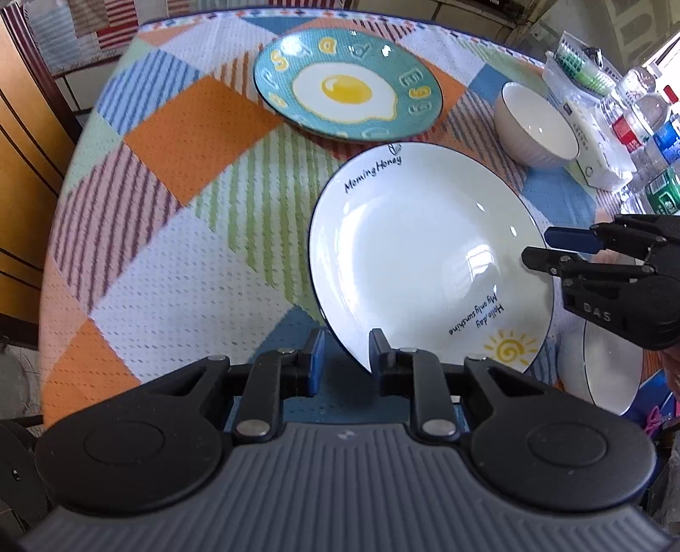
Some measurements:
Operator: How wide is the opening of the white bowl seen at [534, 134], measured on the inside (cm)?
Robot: 11.1 cm.
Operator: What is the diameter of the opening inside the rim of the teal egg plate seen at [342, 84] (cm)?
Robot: 18.8 cm.
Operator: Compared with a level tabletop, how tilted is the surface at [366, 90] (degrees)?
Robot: 0 deg.
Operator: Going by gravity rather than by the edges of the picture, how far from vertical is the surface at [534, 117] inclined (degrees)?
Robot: 48 deg.
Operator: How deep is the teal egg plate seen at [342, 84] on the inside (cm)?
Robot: 2.4 cm.
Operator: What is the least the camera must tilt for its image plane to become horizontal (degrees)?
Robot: 20 deg.
